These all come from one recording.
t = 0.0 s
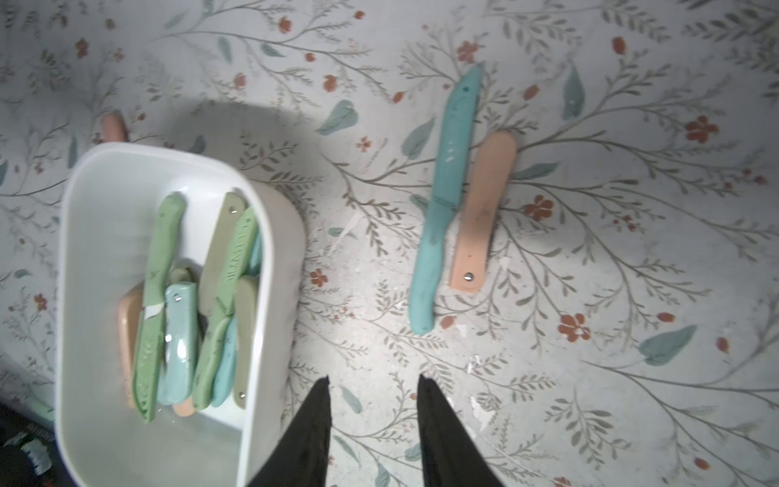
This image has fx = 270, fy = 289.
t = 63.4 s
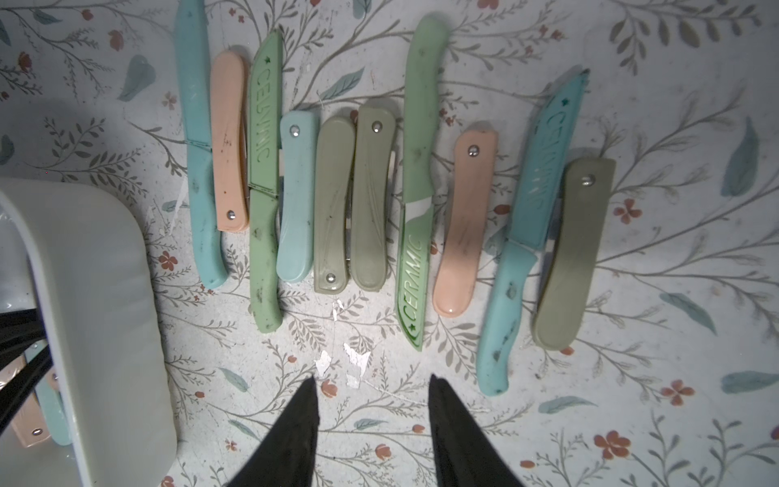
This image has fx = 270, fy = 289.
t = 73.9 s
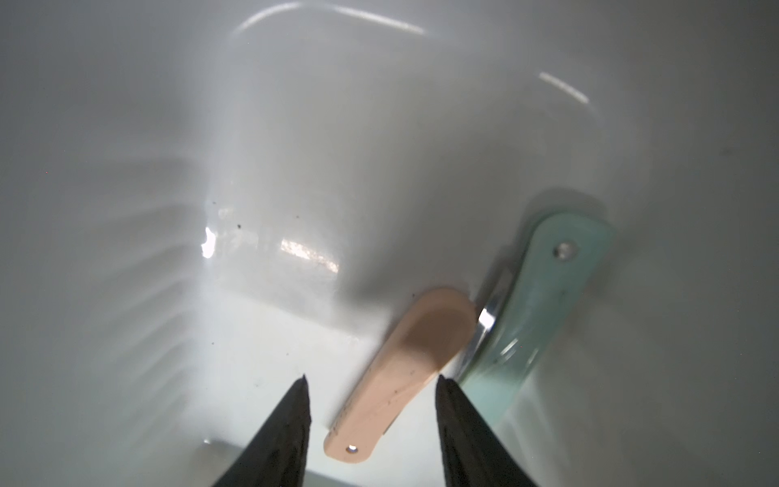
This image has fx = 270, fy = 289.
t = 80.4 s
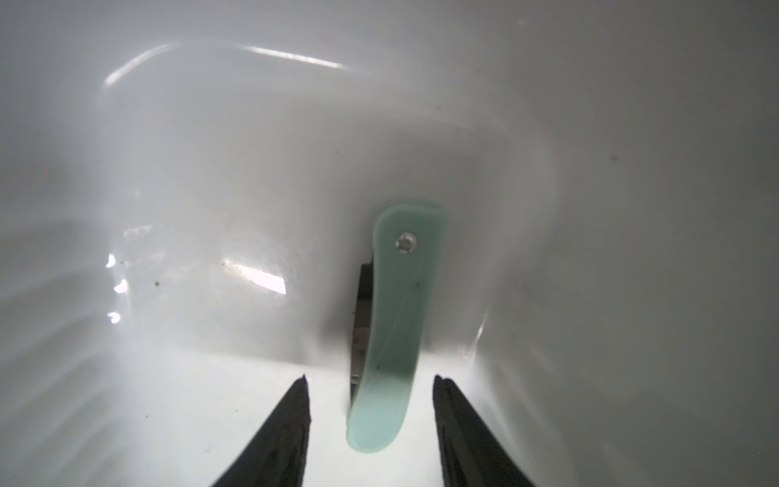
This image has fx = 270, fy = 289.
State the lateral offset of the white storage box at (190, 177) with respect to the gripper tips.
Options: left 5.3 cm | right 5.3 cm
left 5.3 cm

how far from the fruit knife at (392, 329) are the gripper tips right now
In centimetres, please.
2.3 cm

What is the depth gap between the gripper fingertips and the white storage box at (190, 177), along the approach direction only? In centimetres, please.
1.2 cm

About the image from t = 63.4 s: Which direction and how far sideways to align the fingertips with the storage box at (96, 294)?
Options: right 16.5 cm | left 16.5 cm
left 16.5 cm

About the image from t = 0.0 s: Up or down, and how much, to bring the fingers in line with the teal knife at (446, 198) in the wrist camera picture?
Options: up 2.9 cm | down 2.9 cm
up 2.9 cm

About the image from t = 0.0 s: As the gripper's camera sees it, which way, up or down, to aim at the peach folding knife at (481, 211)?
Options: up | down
up

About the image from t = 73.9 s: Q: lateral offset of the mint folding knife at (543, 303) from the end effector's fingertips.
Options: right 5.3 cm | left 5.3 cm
right 5.3 cm

